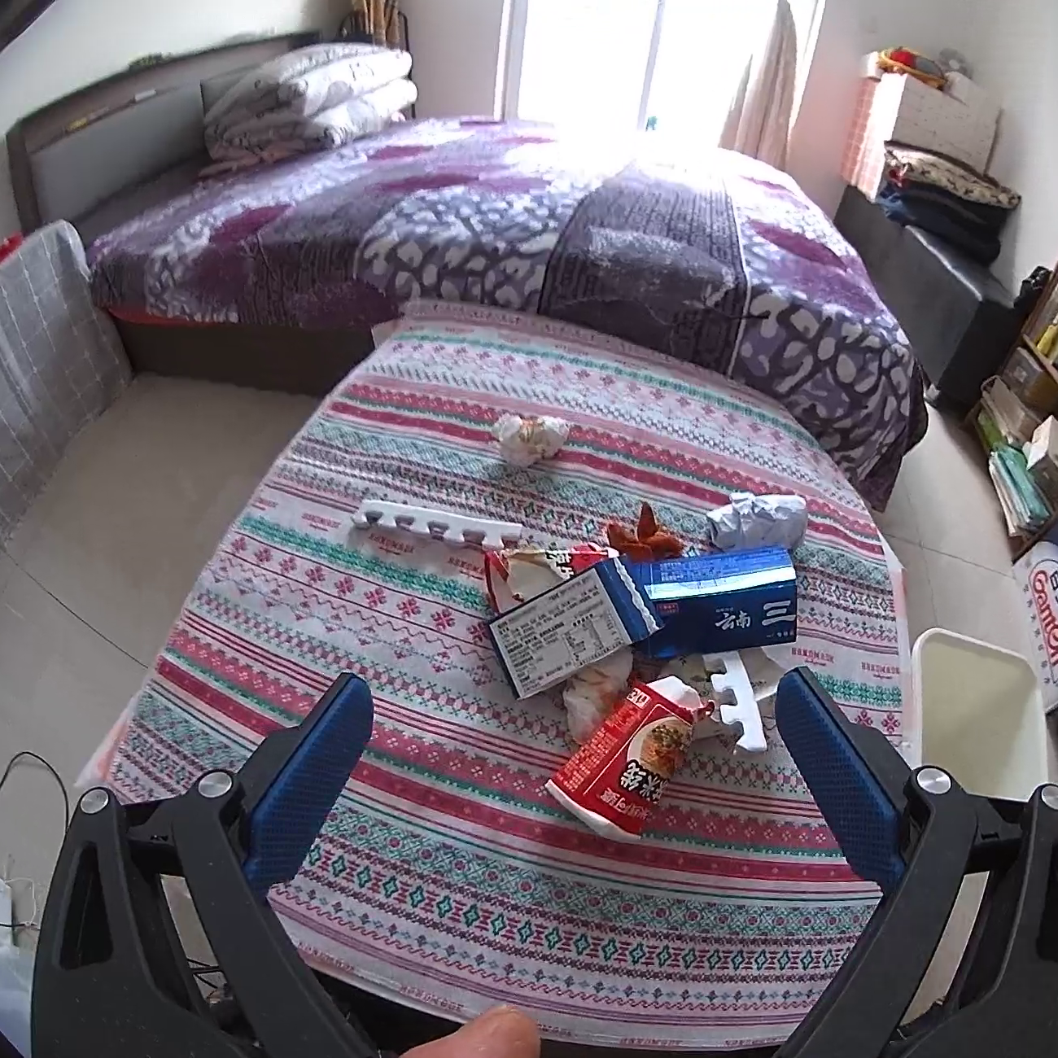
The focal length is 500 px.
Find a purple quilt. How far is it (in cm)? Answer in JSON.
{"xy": [504, 220], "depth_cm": 60.6}
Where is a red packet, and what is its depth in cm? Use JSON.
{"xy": [626, 766], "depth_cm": 26.1}
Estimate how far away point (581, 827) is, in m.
0.280
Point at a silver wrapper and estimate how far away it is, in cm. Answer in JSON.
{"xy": [756, 522], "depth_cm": 38.7}
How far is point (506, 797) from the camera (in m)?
0.285
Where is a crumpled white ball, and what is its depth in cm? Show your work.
Pixel: (532, 439)
Opposite edges: (494, 437), (564, 444)
Span in the image = sqrt((564 - 494)**2 + (444 - 437)**2) = 70 px
Physical span ~ 6.1 cm
Depth = focal length * physical span / span in the image = 500 * 6.1 / 70 = 43.6 cm
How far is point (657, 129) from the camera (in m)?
1.878
